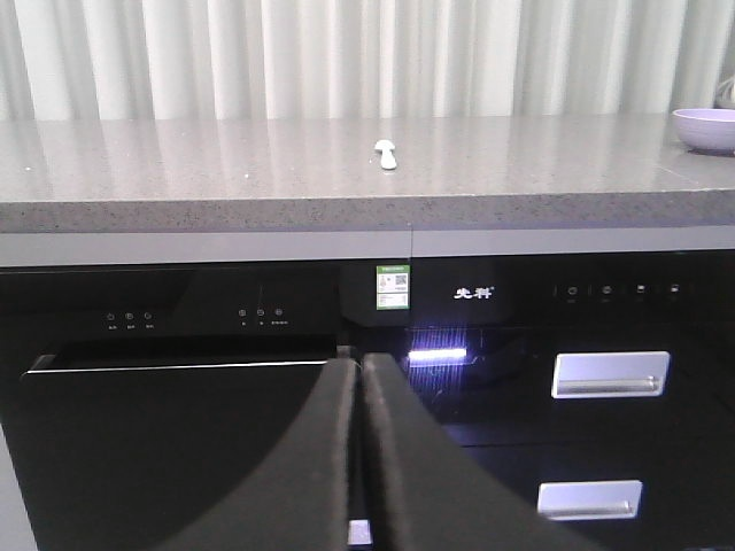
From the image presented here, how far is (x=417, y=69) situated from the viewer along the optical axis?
130.6 cm

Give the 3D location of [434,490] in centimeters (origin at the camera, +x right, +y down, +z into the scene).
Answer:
(1.0, 3.0, 7.1)

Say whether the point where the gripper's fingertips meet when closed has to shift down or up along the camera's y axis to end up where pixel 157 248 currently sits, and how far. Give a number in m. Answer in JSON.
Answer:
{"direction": "up", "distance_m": 0.035}

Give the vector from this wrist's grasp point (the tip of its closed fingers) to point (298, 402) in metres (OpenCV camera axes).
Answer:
(-0.079, 0.184, 0.692)

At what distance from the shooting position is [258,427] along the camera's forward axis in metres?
0.835

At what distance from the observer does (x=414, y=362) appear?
81.1cm

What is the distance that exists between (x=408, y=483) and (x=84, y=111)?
1.437 metres

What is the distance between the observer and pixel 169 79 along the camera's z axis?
1.282 metres

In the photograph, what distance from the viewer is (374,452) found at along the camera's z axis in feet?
0.320

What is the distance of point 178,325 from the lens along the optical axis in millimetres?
776

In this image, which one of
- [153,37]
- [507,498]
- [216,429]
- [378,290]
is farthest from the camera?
[153,37]

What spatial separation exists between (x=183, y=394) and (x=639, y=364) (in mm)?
650

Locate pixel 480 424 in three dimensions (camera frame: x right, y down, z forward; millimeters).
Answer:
(190, 257, 855)

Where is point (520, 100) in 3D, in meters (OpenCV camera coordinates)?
(0.388, -0.352, 1.326)

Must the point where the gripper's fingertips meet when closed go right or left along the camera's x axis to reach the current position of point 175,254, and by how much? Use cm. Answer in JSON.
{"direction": "left", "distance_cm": 23.0}

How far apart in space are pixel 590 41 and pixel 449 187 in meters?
0.773

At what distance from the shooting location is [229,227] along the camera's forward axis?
2.372 feet

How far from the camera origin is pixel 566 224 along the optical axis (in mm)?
732

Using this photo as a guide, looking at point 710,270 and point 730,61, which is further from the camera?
point 730,61

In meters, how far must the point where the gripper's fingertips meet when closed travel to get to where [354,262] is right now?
0.632

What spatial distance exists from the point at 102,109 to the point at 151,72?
0.147 metres

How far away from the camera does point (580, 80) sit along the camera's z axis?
51.54 inches

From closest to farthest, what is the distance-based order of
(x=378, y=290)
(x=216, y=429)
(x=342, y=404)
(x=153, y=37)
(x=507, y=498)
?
(x=507, y=498)
(x=342, y=404)
(x=378, y=290)
(x=216, y=429)
(x=153, y=37)

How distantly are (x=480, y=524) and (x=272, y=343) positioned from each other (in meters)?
0.748

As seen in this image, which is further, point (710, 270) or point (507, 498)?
point (710, 270)

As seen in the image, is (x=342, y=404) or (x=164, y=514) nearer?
(x=342, y=404)

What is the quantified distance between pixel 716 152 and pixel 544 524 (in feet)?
3.313
